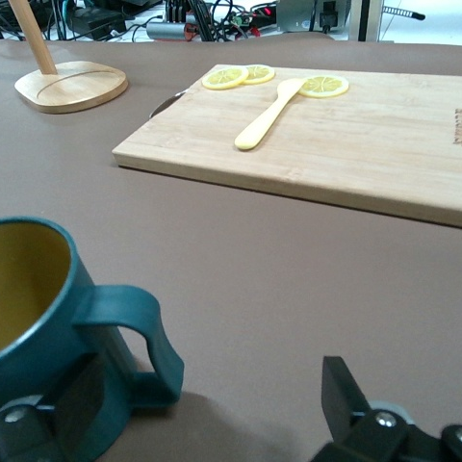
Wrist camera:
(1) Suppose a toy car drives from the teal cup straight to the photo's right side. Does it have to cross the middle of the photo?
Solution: Yes
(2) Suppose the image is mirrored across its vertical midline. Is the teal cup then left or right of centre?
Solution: Right
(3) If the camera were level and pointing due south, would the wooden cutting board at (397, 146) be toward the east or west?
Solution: West
